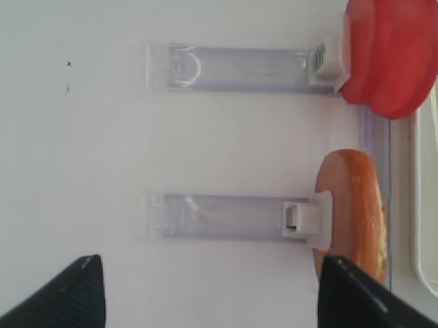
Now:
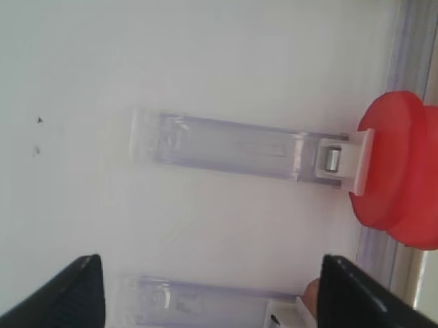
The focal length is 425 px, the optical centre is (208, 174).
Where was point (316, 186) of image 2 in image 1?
[312, 97]
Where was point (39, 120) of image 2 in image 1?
[68, 64]
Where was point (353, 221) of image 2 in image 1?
[350, 124]
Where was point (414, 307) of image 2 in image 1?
[420, 198]
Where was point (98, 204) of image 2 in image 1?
[122, 131]
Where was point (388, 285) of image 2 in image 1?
[392, 179]
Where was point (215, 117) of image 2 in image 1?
[216, 46]
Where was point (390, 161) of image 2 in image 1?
[365, 29]
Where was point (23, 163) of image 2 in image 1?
[55, 101]
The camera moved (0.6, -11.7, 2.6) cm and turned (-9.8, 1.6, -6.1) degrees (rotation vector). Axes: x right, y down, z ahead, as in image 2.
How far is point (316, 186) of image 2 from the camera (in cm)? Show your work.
Same point in image 1: (312, 97)
Lens distortion: small
Corrected for the turn = (312, 97) rotated by (9.8, -1.6, 6.1) degrees = (316, 31)
Shift in y = 31 - 186 = -155 px
Pixels from centre = 31 - 174 = -143 px
Depth = (focal length * move down - pixels from centre * move ahead) / shift = (425 * (-11.7) - (-143) * 2.6) / (-155) = (-4972.5 - (-371.8)) / (-155) = -4600.7 / (-155) = 29.7 cm
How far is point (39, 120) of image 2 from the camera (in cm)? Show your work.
Same point in image 1: (68, 64)
Lens distortion: small
Corrected for the turn = (68, 64) rotated by (9.8, -1.6, 6.1) degrees = (63, -36)
Shift in y = -36 - 120 = -156 px
Pixels from centre = -36 - 174 = -210 px
Depth = (focal length * move down - pixels from centre * move ahead) / shift = (425 * (-11.7) - (-210) * 2.6) / (-156) = (-4972.5 - (-546)) / (-156) = -4426.5 / (-156) = 28.4 cm
